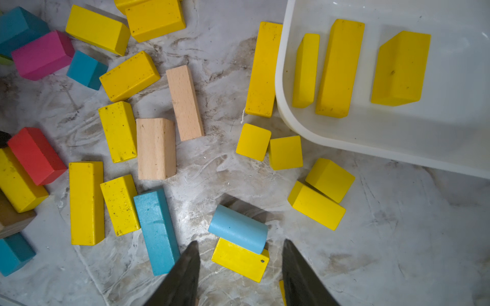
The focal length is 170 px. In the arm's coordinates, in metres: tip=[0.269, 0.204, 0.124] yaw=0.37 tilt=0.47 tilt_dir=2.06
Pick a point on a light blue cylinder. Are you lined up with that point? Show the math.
Light blue cylinder: pixel (238, 229)
Where the gripper would land: (247, 198)
Offset right in the picture ≈ -0.009 m
Offset up in the picture ≈ -0.023 m
Picture right, in the arm's axes = (cos(yaw), sin(yaw)) = (cos(0.37), sin(0.37)) = (0.932, 0.362)
Picture up, in the arm's axes = (-sin(yaw), cos(yaw)) = (-0.362, 0.932)
Move = offset right × picture right + offset up × picture up = -0.009 × (0.932, 0.362) + (-0.023) × (-0.362, 0.932) = (0.000, -0.025) m
Goal = tip + move = (0.269, 0.204) + (0.000, -0.025) = (0.269, 0.179) m
Length of the move = √(0.000² + (-0.025)²) = 0.025 m
Lined up (within 0.02 m)? 0.025 ≥ 0.02, so no
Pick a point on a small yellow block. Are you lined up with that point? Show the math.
Small yellow block: pixel (239, 261)
Where the gripper would land: (247, 198)
Offset right in the picture ≈ -0.009 m
Offset up in the picture ≈ -0.062 m
Picture right, in the arm's axes = (cos(yaw), sin(yaw)) = (cos(0.37), sin(0.37)) = (0.932, 0.362)
Picture up, in the arm's axes = (-sin(yaw), cos(yaw)) = (-0.362, 0.932)
Move = offset right × picture right + offset up × picture up = -0.009 × (0.932, 0.362) + (-0.062) × (-0.362, 0.932) = (0.014, -0.061) m
Goal = tip + move = (0.269, 0.204) + (0.014, -0.061) = (0.283, 0.143) m
Length of the move = √(0.014² + (-0.061)²) = 0.063 m
Lined up (within 0.02 m)? 0.063 ≥ 0.02, so no
